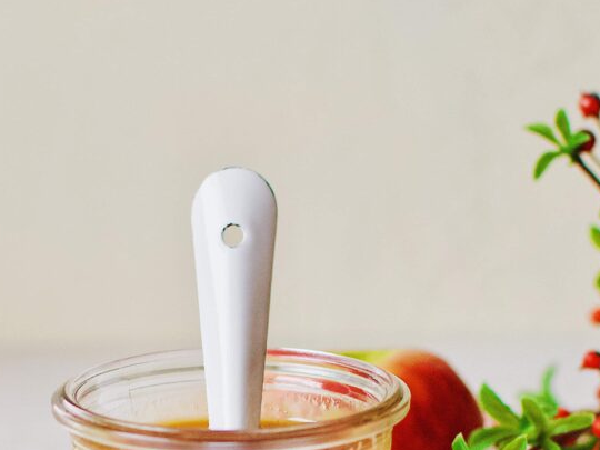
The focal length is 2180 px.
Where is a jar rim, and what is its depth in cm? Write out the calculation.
Location: (255, 440)
Opposite edges: (52, 406), (409, 398)
Size in pixels = √((409 − 52)² + (406 − 398)²) = 357 px
True size ≈ 8.8 cm
Depth = focal length × true size / size in pixels = 2180 × 8.8 / 357 = 53.7 cm
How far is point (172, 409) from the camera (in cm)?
60.1
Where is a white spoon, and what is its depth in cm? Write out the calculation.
Location: (235, 291)
Opposite edges: (232, 169), (235, 427)
Size in pixels = √((235 − 232)² + (427 − 169)²) = 258 px
True size ≈ 6.3 cm
Depth = focal length × true size / size in pixels = 2180 × 6.3 / 258 = 53.2 cm
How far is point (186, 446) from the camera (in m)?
0.515
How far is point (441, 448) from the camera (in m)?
0.662
